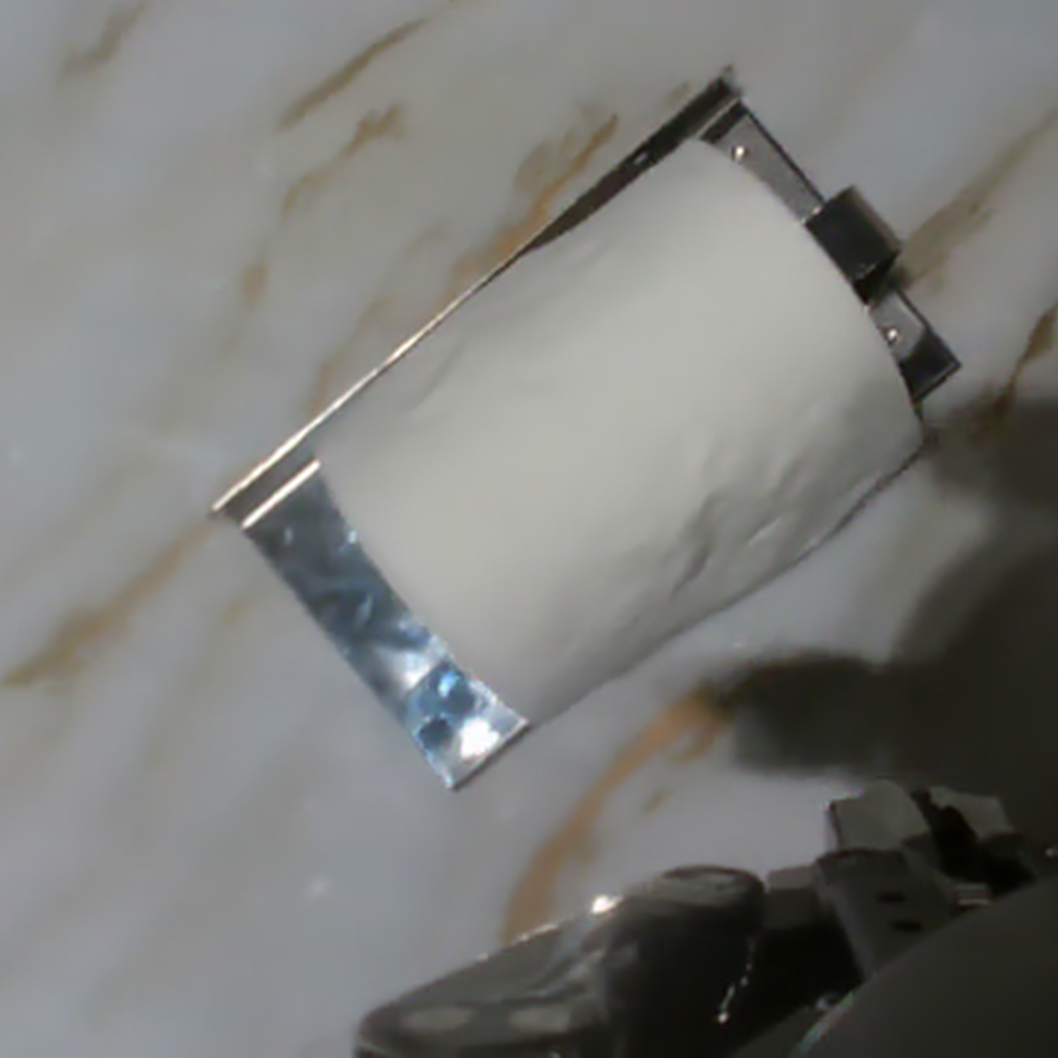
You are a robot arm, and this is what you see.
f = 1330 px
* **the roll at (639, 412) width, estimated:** 10.6 cm
